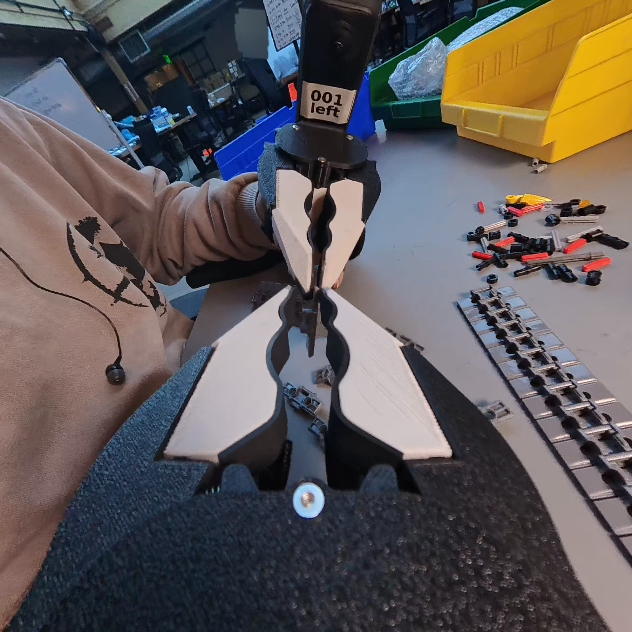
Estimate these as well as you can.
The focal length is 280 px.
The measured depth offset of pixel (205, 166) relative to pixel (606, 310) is 417.1 centimetres.
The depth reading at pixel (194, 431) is 6.7 centimetres.
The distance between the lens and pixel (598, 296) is 18.4 centimetres.
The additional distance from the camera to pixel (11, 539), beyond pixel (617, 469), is 4.1 centimetres.
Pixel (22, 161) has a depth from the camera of 24.9 centimetres.
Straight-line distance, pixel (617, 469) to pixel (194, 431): 16.9 centimetres.
